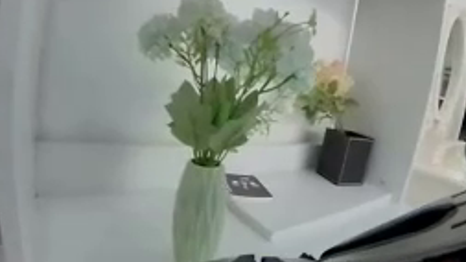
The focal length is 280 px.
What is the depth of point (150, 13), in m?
0.41
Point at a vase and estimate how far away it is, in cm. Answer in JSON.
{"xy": [198, 216], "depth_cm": 25.8}
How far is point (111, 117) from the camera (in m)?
0.41
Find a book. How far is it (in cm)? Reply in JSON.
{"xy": [244, 187], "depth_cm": 49.7}
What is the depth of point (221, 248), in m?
0.34
